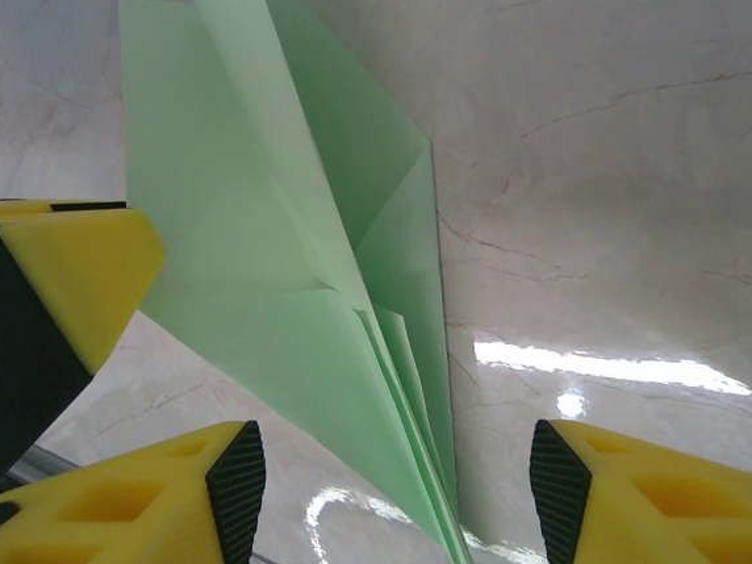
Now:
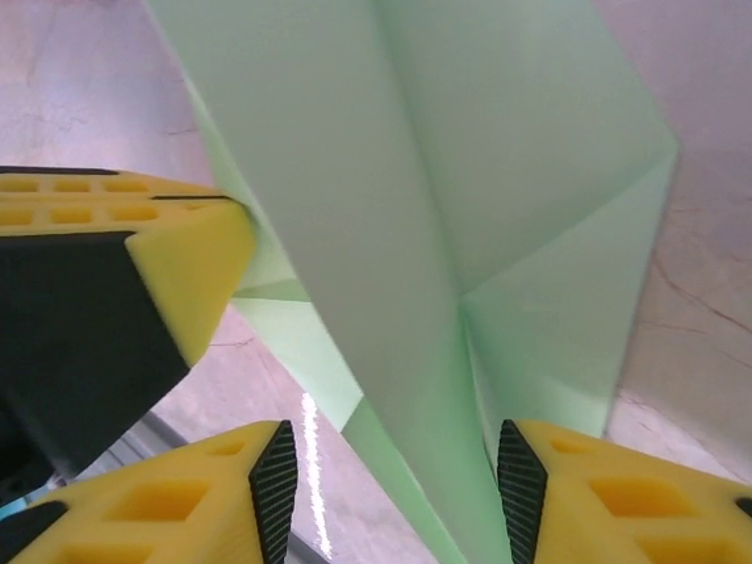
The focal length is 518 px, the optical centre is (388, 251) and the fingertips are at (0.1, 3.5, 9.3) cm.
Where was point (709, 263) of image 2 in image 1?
[468, 212]
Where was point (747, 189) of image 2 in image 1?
[470, 160]
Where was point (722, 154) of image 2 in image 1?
[452, 142]
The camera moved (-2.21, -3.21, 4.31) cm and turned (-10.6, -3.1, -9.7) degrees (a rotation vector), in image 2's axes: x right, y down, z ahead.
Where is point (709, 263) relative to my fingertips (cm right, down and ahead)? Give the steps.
Same point in image 1: (468, 212)
Lens distortion: small
With the camera's turn undone = (468, 212) rotated by (10.6, 3.1, 9.7) degrees = (514, 130)
Parallax in x = 514 - 709 = -195 px
Pixels from centre = 514 - 388 = 126 px
Depth = (focal length · move right - pixels from centre · move ahead) / parallax = (518 · (-2.21) - 126 · 4.31) / (-195) = (-1144.78 - 543.06) / (-195) = -1687.84 / (-195) = 8.7 cm
Right of the camera = (x - centre x) · depth / focal length = (709 - 388) · 8.7 / 518 = 5.4 cm
Down from the camera = (y - centre y) · depth / focal length = (263 - 251) · 8.7 / 518 = 0.2 cm
Offset = (right, down, depth) - fingertips = (5.4, 0.2, 8.7) - (0.1, 3.5, 9.3) = (5.3, -3.3, -0.6) cm
Would the fingertips close on that exact spot? no
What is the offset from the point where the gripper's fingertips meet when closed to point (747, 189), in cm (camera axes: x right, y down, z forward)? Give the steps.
Same point in image 1: (470, 160)
Lens distortion: small
With the camera's turn undone = (470, 160) rotated by (10.6, 3.1, 9.7) degrees = (527, 74)
Parallax in x = 527 - 747 = -220 px
Pixels from centre = 527 - 388 = 139 px
Depth = (focal length · move right - pixels from centre · move ahead) / parallax = (518 · (-2.21) - 139 · 4.31) / (-220) = (-1144.78 - 599.09) / (-220) = -1743.87 / (-220) = 7.9 cm
Right of the camera = (x - centre x) · depth / focal length = (747 - 388) · 7.9 / 518 = 5.5 cm
Down from the camera = (y - centre y) · depth / focal length = (189 - 251) · 7.9 / 518 = -0.9 cm
Offset = (right, down, depth) - fingertips = (5.5, -0.9, 7.9) - (0.1, 3.5, 9.3) = (5.4, -4.4, -1.4) cm
Would the fingertips close on that exact spot? no
